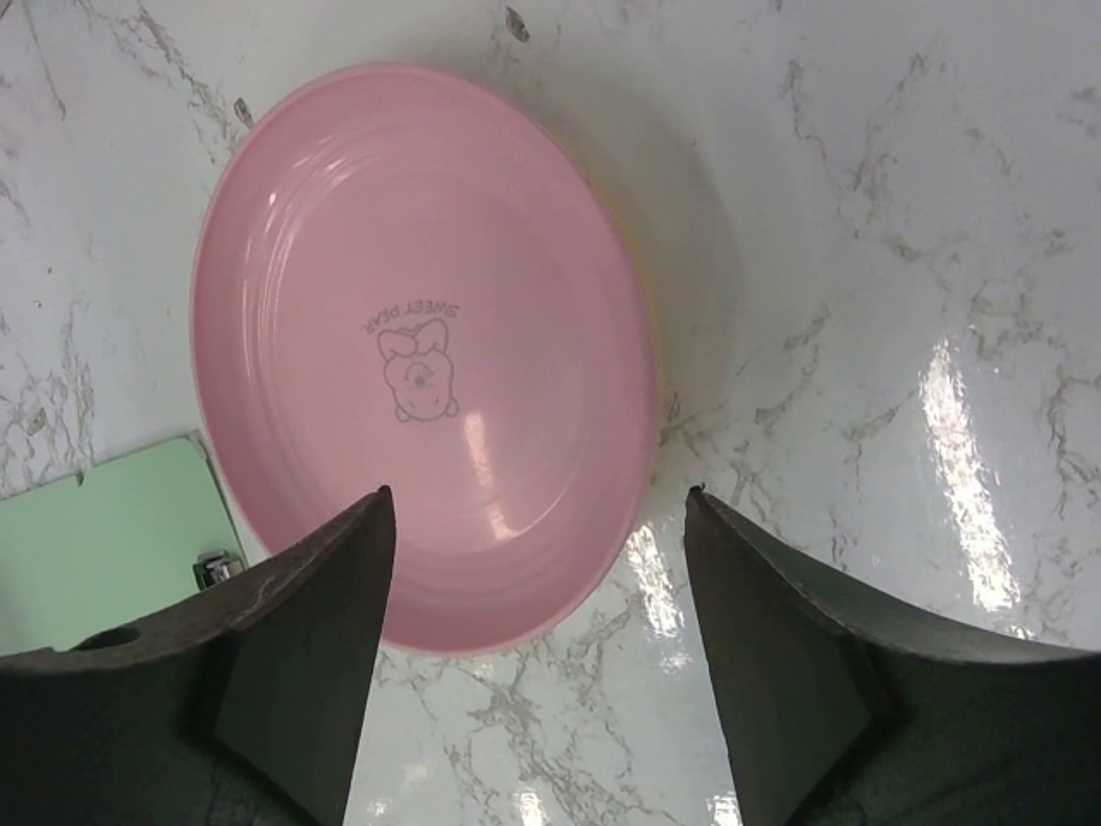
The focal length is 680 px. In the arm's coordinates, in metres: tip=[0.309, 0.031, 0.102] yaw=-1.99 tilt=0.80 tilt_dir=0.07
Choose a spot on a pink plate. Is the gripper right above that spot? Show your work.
Pink plate: pixel (422, 345)
Going straight down, the gripper lands at: (631, 449)
Offset right in the picture ≈ -0.088 m
Offset up in the picture ≈ 0.028 m
Picture right, in the arm's axes = (cos(yaw), sin(yaw)) = (cos(-1.99), sin(-1.99)) = (-0.407, -0.913)
Picture up, in the arm's axes = (-sin(yaw), cos(yaw)) = (0.913, -0.407)
Move = offset right * picture right + offset up * picture up = -0.088 * (-0.407, -0.913) + 0.028 * (0.913, -0.407) = (0.061, 0.069) m
New position = tip + move = (0.309, 0.031) + (0.061, 0.069) = (0.370, 0.100) m
Length of the move = sqrt(0.061^2 + 0.069^2) = 0.092 m
Lined up (within 0.02 m)? 0.092 >= 0.02, so no
